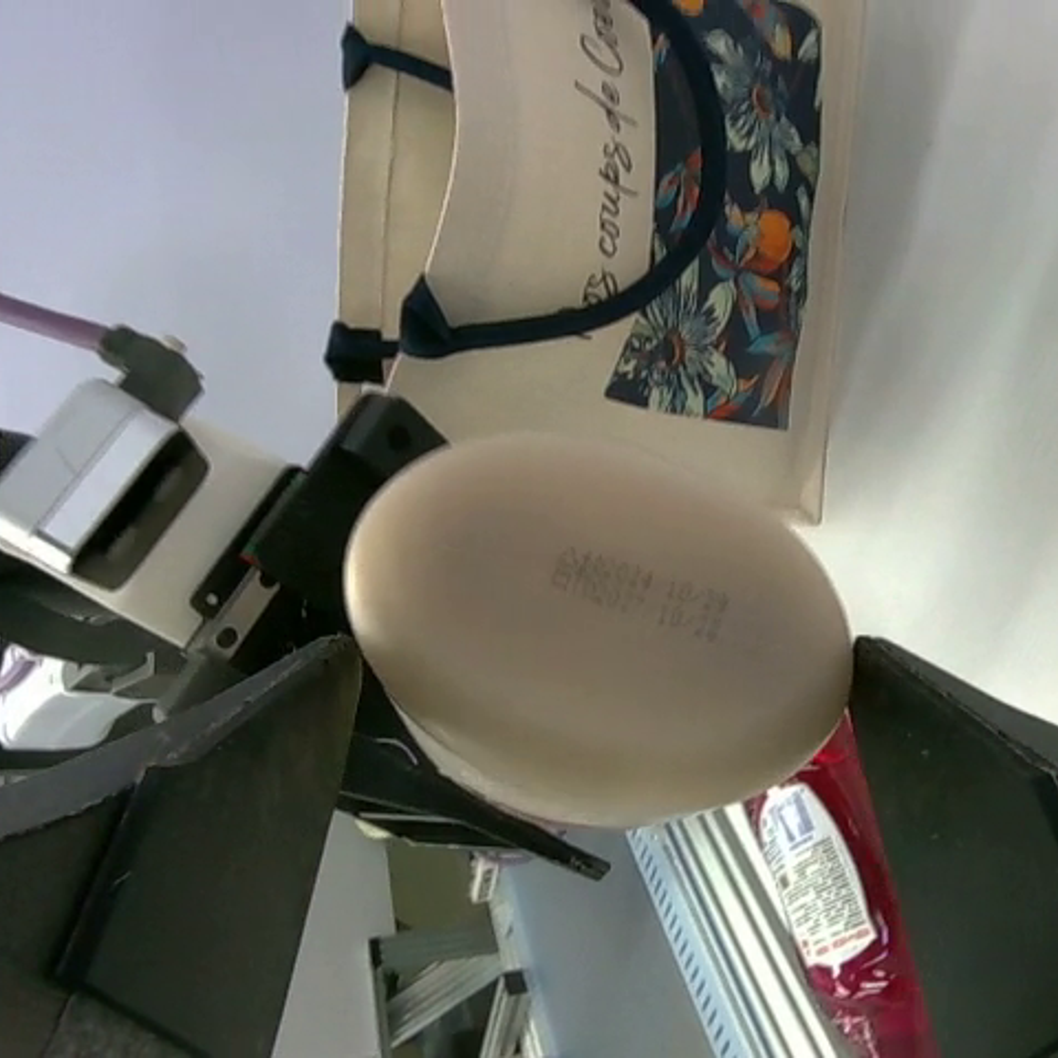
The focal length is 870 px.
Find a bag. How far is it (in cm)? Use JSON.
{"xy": [598, 230], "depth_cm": 39.1}
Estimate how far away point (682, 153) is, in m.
0.41
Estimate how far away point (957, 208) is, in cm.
41.6
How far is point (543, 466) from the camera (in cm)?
14.2
